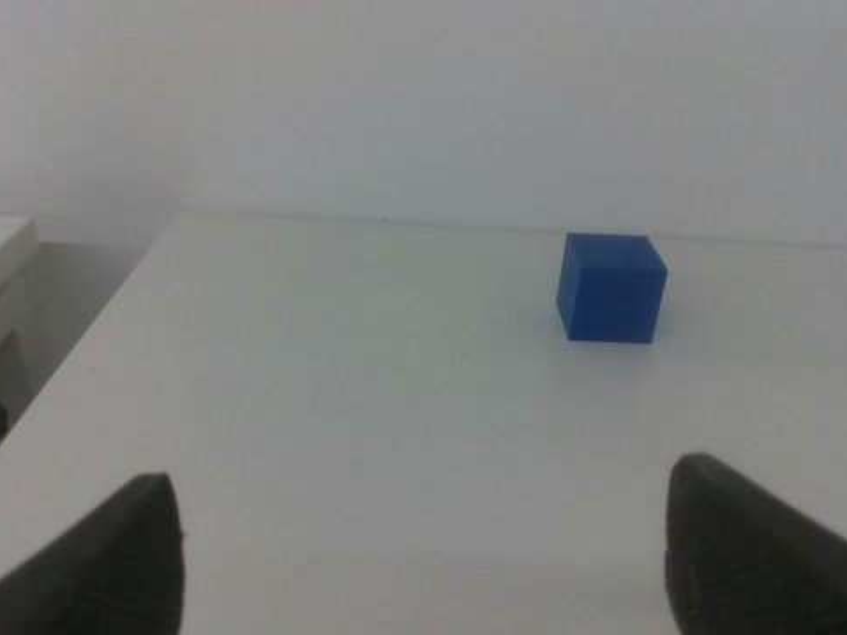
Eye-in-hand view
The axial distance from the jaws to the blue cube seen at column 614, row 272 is 33.8cm.
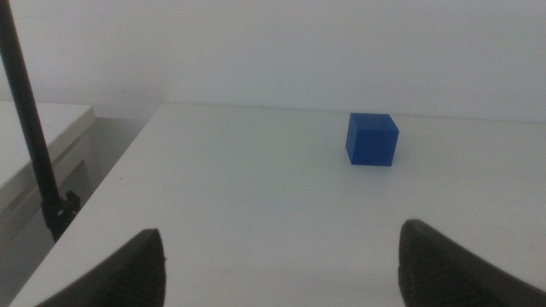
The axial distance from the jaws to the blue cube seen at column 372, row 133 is 33.8cm.
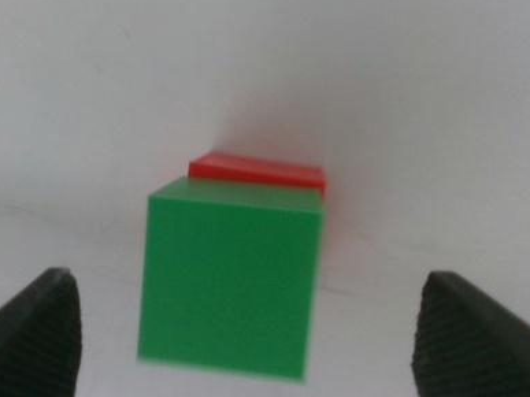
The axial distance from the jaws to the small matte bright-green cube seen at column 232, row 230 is 4.4cm.
